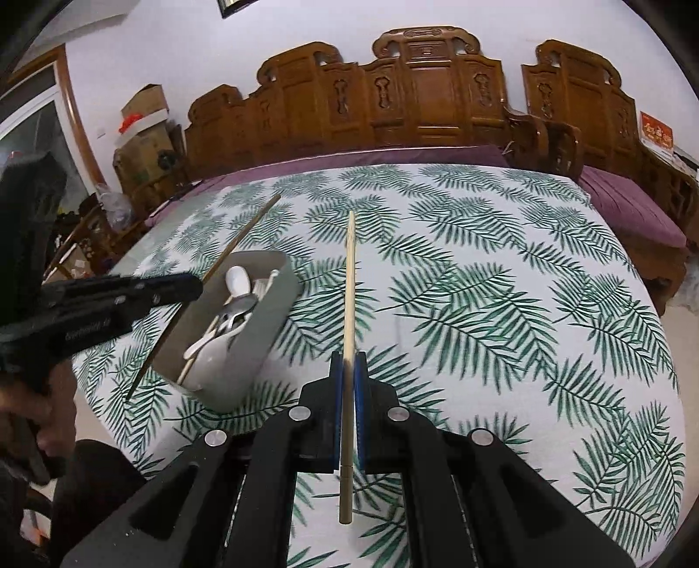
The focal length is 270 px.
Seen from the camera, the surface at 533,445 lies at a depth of 161 millimetres.
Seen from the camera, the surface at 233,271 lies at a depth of 373 millimetres.
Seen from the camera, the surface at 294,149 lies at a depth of 1341 millimetres.
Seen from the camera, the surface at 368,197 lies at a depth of 520 millimetres.
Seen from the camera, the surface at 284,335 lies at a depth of 309 millimetres.
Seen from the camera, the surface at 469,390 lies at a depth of 216 millimetres.
